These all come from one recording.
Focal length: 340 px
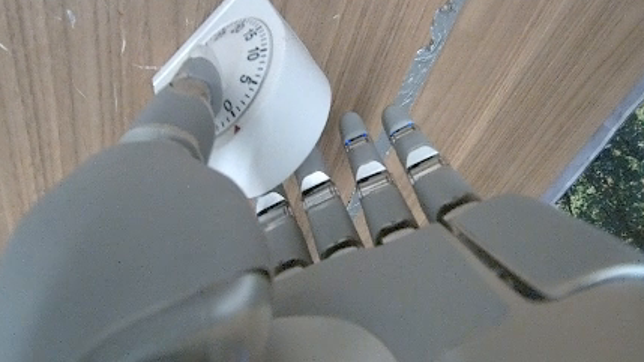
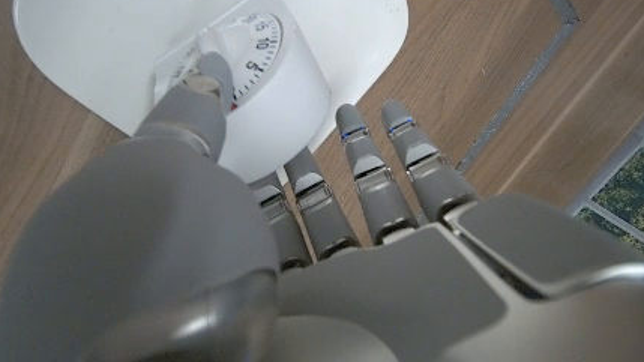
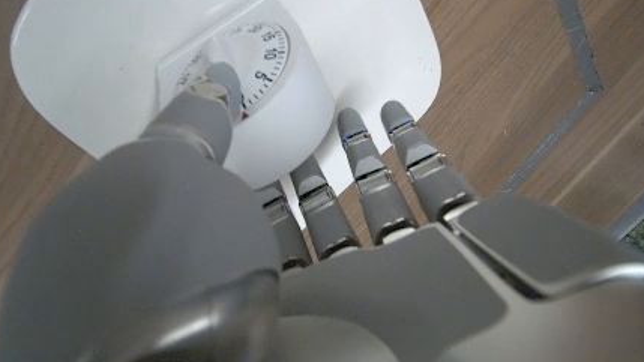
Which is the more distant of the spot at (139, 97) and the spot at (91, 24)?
spot at (139, 97)

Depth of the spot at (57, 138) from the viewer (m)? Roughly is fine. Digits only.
0.20

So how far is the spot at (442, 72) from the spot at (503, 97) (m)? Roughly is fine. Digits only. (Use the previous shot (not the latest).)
0.10

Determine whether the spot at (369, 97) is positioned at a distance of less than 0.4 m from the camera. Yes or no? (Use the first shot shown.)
Yes

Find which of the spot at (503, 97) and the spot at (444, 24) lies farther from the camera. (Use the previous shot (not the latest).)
spot at (503, 97)

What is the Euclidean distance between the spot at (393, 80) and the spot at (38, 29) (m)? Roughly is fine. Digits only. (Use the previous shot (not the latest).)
0.26

